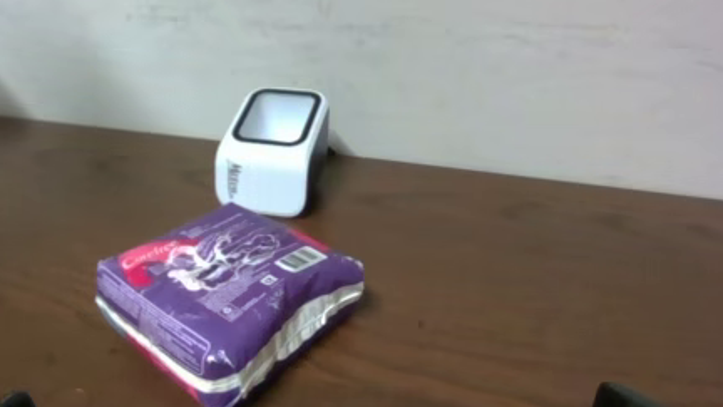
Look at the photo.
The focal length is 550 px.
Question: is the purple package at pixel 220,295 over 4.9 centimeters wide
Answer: yes

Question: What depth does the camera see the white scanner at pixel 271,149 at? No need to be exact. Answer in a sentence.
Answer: Along the camera's viewing axis, the white scanner at pixel 271,149 is 48 centimeters out.

